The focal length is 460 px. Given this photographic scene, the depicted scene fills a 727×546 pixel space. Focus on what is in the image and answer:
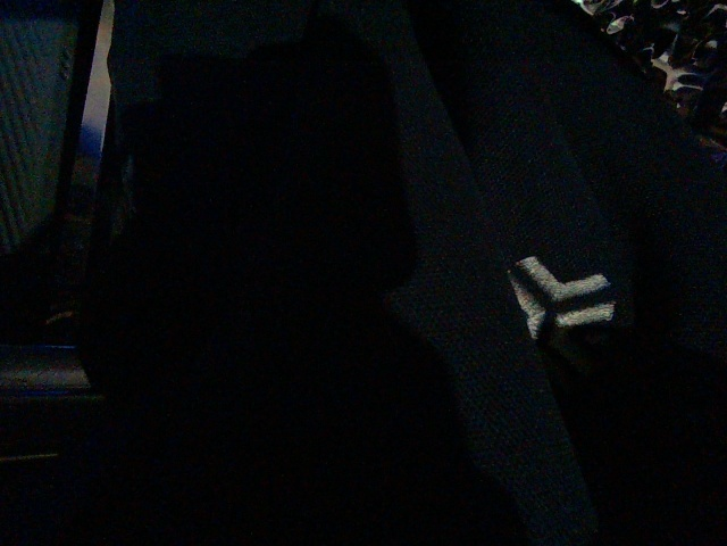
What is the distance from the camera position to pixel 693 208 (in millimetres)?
92

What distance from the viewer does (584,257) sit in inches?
3.41

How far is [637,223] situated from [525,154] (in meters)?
0.027

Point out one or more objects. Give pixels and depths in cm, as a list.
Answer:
- small white logo (562,305): 8.7 cm

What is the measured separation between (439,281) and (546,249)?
27 millimetres

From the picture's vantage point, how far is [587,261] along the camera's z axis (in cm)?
8.7

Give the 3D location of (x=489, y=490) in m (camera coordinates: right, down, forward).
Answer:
(0.018, 0.030, 0.064)

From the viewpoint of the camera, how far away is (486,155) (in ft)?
0.296

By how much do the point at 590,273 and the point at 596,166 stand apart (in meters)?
0.025

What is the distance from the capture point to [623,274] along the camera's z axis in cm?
8.8

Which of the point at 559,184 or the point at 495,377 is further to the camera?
the point at 559,184

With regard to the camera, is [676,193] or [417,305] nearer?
[417,305]

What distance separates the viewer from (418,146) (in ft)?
0.265

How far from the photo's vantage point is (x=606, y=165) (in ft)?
0.313

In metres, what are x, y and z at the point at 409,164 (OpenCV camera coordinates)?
(0.008, -0.020, 0.080)

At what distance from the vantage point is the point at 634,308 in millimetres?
87
